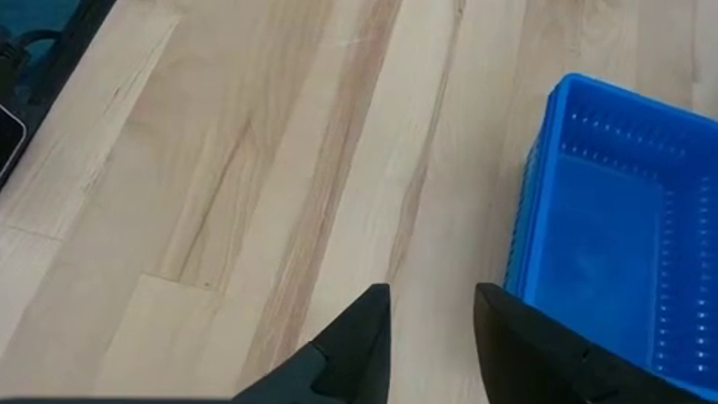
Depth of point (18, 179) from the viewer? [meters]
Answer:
0.279 m.
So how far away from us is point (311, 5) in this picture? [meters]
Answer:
0.346 m.
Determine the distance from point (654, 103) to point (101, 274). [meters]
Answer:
0.317 m.
